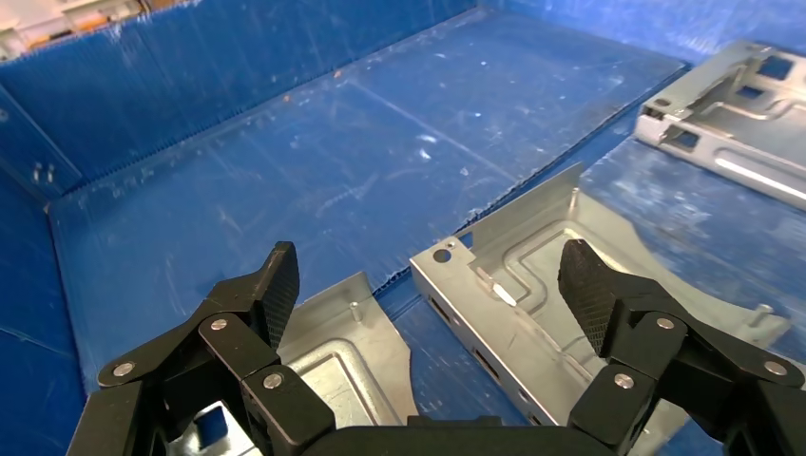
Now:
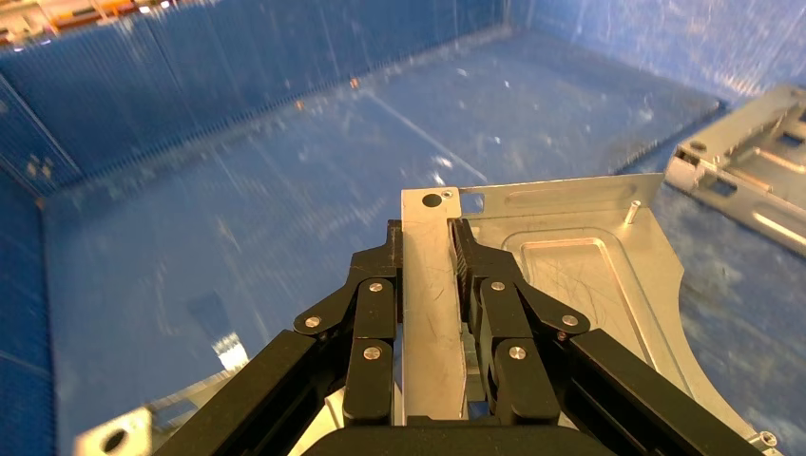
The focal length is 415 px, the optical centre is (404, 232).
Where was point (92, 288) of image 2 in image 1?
[105, 280]
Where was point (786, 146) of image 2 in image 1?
[746, 98]
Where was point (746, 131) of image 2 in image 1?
[706, 85]
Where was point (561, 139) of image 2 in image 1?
[538, 109]
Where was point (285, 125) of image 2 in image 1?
[275, 118]
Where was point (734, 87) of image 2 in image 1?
[696, 48]
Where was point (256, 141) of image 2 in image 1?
[248, 135]
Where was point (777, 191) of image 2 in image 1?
[739, 137]
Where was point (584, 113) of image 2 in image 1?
[558, 84]
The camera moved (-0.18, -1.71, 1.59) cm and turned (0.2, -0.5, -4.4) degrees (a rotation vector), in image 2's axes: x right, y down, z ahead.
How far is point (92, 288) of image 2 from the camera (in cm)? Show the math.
Match in image 1: (105, 280)
Lens distortion: small
Without the rotation = (105, 280) rotated by (-0.2, 0.5, 4.4) degrees = (108, 258)
Parallax in y = 258 - 288 = -30 px
Pixels from centre = 258 - 232 = 26 px
Depth = (focal length × move down - pixels from centre × move ahead) / parallax = (415 × (-1.71) - 26 × 1.59) / (-30) = (-709.65 - 41.34) / (-30) = -750.99 / (-30) = 25.0 cm
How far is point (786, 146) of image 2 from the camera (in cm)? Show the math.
Match in image 1: (746, 98)
Lens distortion: small
Without the rotation = (746, 98) rotated by (-0.2, 0.5, 4.4) degrees = (761, 126)
Parallax in x = 761 - 786 = -25 px
Pixels from centre = 761 - 404 = 357 px
Depth = (focal length × move right - pixels from centre × move ahead) / parallax = (415 × (-0.18) - 357 × 1.59) / (-25) = (-74.7 - 567.63) / (-25) = -642.33 / (-25) = 25.7 cm
